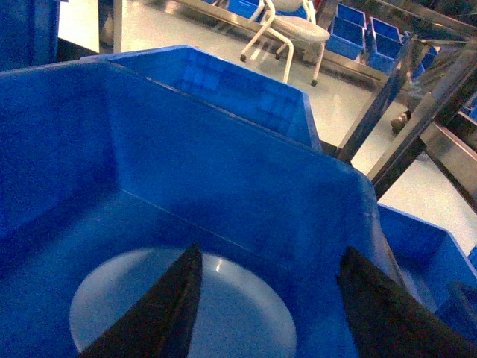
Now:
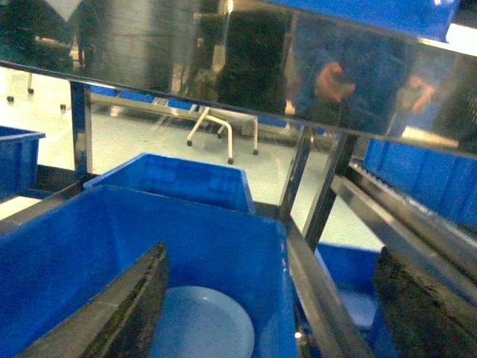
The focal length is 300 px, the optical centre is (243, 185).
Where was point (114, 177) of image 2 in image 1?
[134, 62]
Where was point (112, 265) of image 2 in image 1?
[112, 180]
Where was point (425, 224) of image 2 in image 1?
out of view
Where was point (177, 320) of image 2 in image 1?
hidden
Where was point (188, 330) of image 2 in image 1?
hidden
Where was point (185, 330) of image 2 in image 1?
hidden
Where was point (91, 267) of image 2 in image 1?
[78, 178]
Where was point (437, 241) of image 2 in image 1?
out of view
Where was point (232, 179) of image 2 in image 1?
[288, 102]
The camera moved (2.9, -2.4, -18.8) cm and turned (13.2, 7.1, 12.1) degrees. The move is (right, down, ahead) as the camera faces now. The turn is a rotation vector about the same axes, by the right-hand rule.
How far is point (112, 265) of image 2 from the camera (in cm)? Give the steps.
In image 1: (112, 180)
Lens distortion: small
Corrected for the turn = (112, 180) rotated by (-13.2, -7.1, -12.1) degrees = (69, 287)
Parallax in x = 69 - 112 = -43 px
Pixels from centre = 69 - 243 = -174 px
Depth = (focal length * move right - pixels from centre * move ahead) / parallax = (300 * 2.9 - (-174) * (-18.8)) / (-43) = (870 - 3271.2) / (-43) = -2401.2 / (-43) = 55.8 cm
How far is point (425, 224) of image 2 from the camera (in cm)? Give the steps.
In image 1: out of view, so can't triangulate
Estimated depth ≈ 55.6 cm
